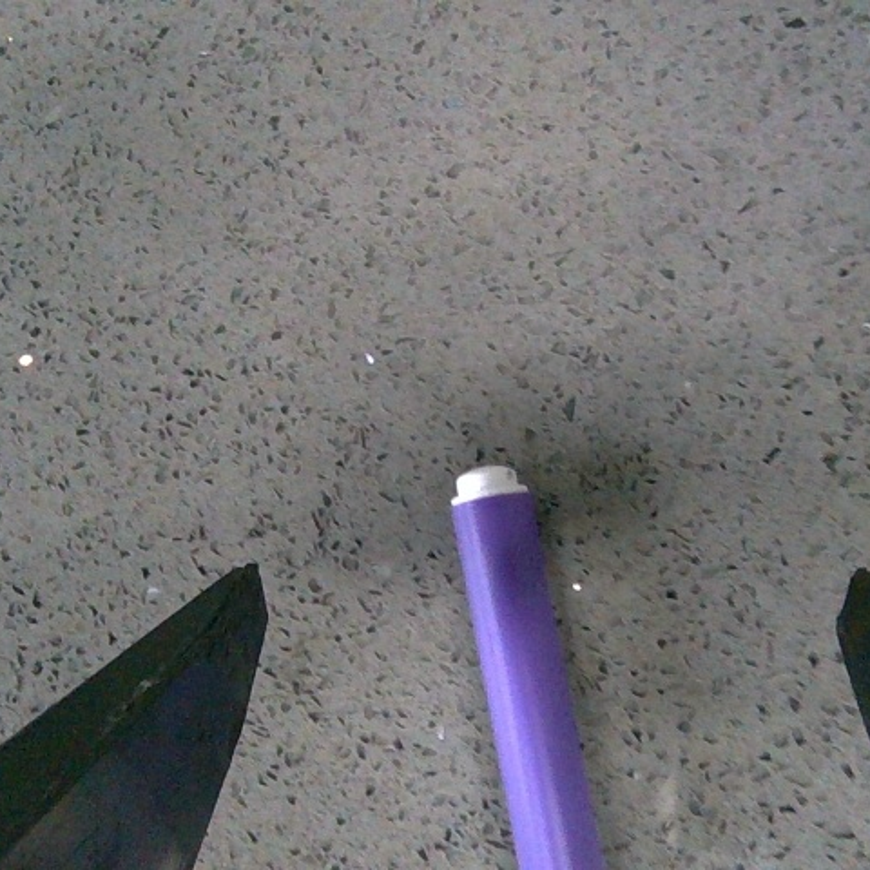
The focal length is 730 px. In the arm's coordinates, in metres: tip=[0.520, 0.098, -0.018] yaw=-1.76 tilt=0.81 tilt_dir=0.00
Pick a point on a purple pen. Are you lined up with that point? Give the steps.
Purple pen: pixel (519, 642)
Spot straight below the gripper: (561, 609)
Error right in the picture ≈ -0.007 m
Error up in the picture ≈ -0.005 m
Picture right, in the arm's axes = (cos(yaw), sin(yaw)) = (cos(-1.76), sin(-1.76)) = (-0.188, -0.982)
Picture up, in the arm's axes = (-sin(yaw), cos(yaw)) = (0.982, -0.188)
Move = error right × picture right + error up × picture up = -0.007 × (-0.188, -0.982) + (-0.005) × (0.982, -0.188) = (-0.004, 0.008) m
Goal = tip + move = (0.520, 0.098) + (-0.004, 0.008) = (0.516, 0.106) m
Length of the move = √((-0.004)² + 0.008²) = 0.009 m
Lined up (within 0.02 m)? 0.009 < 0.02, so yes
